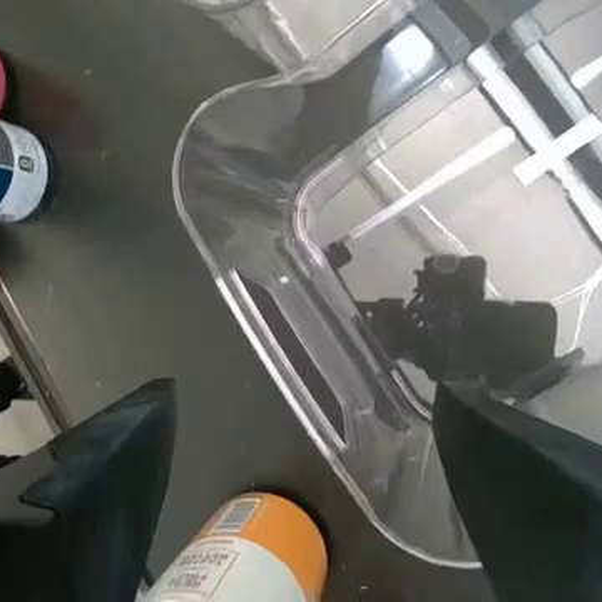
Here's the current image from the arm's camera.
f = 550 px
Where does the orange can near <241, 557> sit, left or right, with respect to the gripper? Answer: left
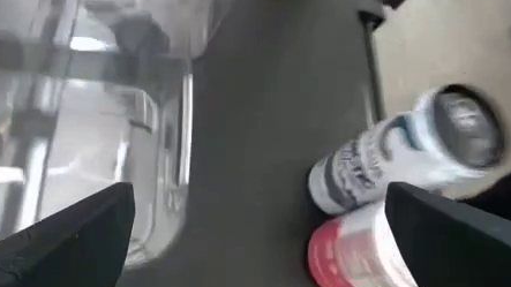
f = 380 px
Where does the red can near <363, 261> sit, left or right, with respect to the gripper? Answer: right
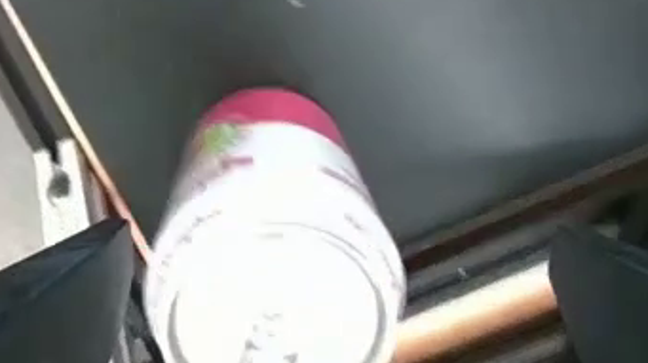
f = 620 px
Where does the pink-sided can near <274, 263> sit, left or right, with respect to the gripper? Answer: left
